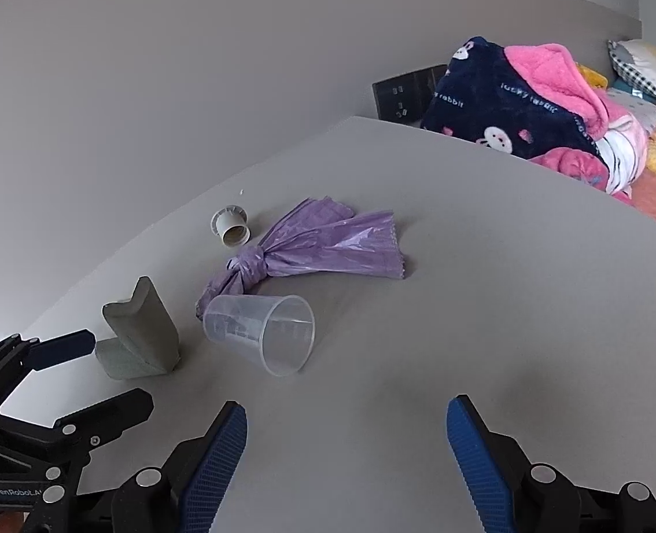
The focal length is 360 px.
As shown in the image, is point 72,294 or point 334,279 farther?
point 72,294

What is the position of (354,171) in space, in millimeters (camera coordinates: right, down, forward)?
(26, -95, 342)

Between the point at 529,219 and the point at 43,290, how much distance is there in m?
0.493

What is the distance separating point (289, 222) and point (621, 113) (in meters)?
0.712

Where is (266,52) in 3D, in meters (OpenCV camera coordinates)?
(-0.075, -0.260, 0.369)

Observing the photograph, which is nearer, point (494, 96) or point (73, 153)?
point (73, 153)

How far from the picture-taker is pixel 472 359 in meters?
0.164

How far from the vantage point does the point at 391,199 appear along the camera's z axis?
288 mm

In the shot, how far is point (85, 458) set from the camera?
0.106m

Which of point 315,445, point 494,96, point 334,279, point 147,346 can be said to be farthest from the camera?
point 494,96

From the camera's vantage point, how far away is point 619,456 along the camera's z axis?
10.2 centimetres

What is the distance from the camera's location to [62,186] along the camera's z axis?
29.6 cm

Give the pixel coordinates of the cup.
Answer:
[266,334]

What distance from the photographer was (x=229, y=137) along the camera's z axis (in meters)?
0.396

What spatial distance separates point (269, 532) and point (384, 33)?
1.872ft

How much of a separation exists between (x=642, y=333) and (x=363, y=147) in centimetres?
32.4

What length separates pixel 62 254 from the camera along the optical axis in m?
0.324

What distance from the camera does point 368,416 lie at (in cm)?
15.6
